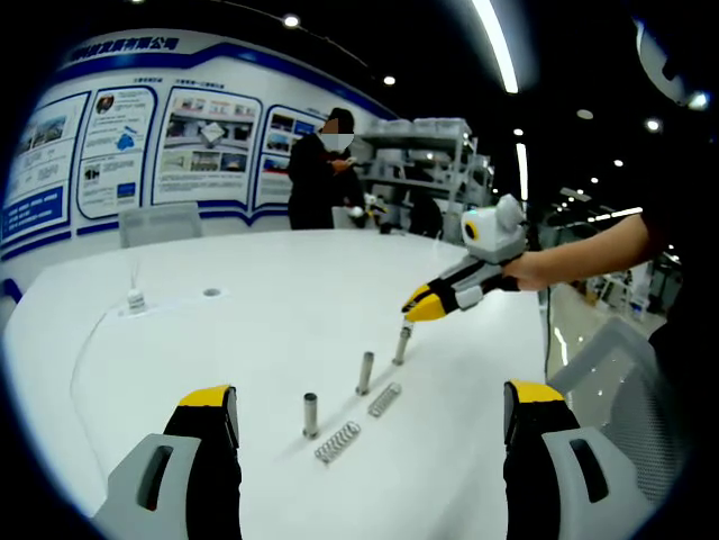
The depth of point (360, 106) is 2528 mm.
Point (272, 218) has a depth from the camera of 2241 mm.
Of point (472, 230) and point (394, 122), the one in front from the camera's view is point (472, 230).
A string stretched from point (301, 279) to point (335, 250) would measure 356 mm.
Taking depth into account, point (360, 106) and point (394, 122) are 582 mm apart.
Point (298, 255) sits 764 mm from the camera.
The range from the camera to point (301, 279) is 571 mm.
